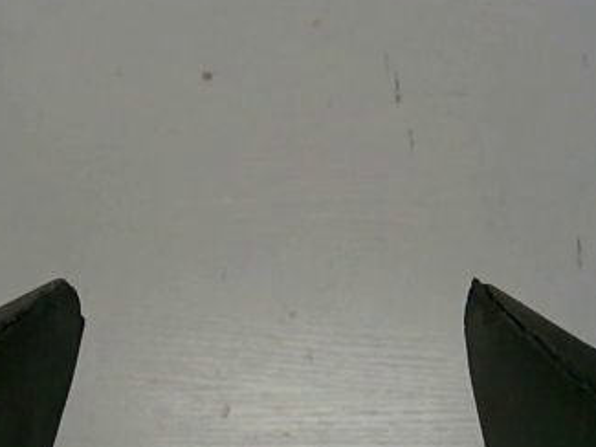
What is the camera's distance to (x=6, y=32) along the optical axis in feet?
1.50

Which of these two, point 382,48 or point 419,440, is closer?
point 419,440

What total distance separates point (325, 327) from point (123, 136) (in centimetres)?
16.3

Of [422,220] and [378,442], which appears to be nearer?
[378,442]

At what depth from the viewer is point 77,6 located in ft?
1.50

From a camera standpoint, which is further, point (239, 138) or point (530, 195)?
point (239, 138)

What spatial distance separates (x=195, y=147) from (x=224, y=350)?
0.388 ft

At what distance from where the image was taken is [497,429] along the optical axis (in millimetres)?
126

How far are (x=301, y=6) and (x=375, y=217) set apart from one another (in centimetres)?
15.0

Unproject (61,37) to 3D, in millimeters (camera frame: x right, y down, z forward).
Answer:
(-148, -117, 448)

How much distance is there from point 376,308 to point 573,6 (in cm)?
21.7

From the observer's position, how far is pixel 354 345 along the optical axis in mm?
339

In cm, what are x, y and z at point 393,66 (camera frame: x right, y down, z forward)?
(5.4, -8.9, 40.8)

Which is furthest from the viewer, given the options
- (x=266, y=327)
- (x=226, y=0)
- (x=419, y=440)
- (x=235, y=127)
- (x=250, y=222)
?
(x=226, y=0)

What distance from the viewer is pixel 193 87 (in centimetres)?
41.8

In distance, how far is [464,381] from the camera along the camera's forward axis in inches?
12.80

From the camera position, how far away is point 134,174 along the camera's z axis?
39.6 centimetres

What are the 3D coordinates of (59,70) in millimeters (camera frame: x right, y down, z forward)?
(-145, -93, 436)

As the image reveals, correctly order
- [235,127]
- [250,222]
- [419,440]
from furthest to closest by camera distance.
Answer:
1. [235,127]
2. [250,222]
3. [419,440]

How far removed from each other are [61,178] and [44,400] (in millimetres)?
288

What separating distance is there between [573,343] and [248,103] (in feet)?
1.05

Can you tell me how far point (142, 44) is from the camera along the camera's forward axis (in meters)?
0.44

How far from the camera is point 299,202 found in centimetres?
37.6
